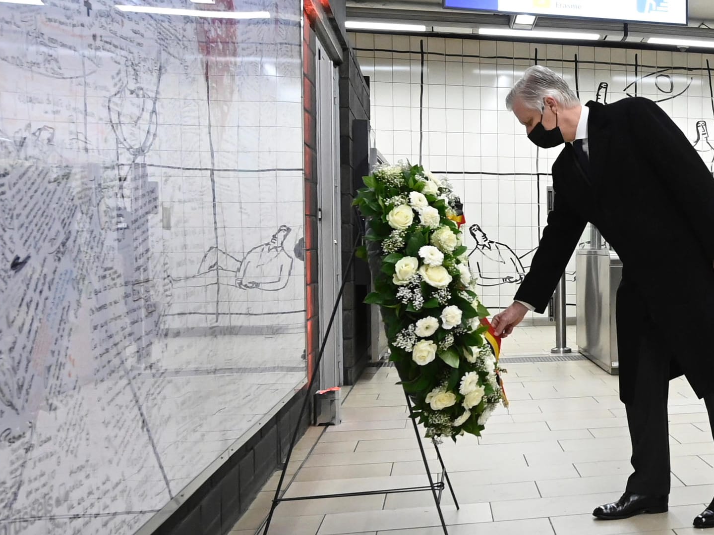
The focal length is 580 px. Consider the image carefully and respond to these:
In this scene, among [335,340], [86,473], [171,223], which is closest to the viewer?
[86,473]

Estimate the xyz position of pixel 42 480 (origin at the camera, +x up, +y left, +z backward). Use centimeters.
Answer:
(-32, 47, -87)

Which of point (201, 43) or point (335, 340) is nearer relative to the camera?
point (201, 43)

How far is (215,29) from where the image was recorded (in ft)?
5.06

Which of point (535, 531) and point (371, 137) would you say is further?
point (371, 137)

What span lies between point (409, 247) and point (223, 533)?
43.0 inches

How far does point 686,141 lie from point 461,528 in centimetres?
143

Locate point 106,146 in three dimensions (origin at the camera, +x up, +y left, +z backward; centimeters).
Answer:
(22, 45, -103)

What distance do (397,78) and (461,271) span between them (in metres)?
5.63

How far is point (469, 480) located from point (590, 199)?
1.19 m

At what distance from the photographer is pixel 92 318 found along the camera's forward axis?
0.98 m

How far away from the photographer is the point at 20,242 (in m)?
0.81

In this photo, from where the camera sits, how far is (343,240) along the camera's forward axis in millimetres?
3883

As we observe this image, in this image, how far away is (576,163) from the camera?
1936 millimetres

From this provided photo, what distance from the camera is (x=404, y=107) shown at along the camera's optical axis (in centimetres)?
679

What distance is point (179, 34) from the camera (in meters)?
1.32

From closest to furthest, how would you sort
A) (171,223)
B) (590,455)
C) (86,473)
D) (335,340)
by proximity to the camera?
(86,473), (171,223), (590,455), (335,340)

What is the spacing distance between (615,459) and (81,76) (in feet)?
8.20

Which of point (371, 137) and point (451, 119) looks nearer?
point (371, 137)

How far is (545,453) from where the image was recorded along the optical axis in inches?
103

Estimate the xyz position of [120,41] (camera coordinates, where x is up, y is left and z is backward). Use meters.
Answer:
(0.42, 0.44, -1.08)

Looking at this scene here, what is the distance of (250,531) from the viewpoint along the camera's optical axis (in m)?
1.88

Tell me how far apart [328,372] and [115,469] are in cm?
243
